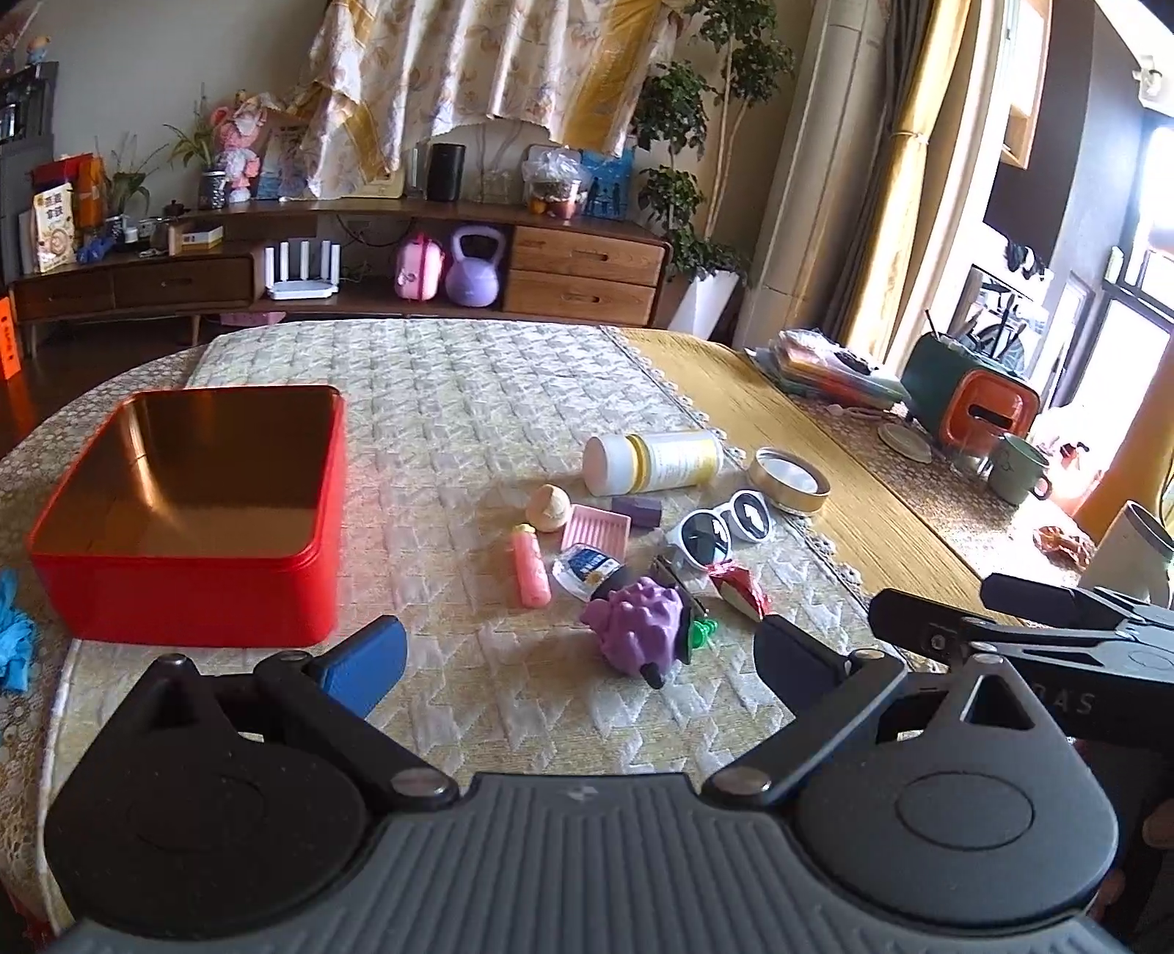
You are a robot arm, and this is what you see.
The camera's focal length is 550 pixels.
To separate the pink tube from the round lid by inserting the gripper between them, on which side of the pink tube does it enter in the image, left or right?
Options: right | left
right
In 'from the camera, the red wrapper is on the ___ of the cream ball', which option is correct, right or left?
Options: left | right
right
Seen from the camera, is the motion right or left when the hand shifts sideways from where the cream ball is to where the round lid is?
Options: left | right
right
